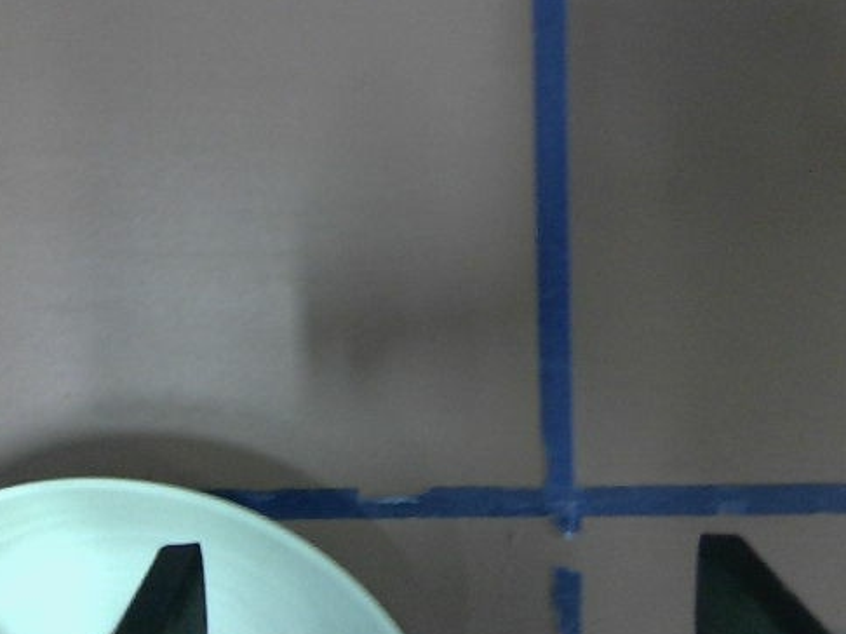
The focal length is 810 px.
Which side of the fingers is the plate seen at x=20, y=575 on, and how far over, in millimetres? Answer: Left 124 mm
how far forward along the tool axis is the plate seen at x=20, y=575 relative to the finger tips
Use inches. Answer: Roughly 3.2 in
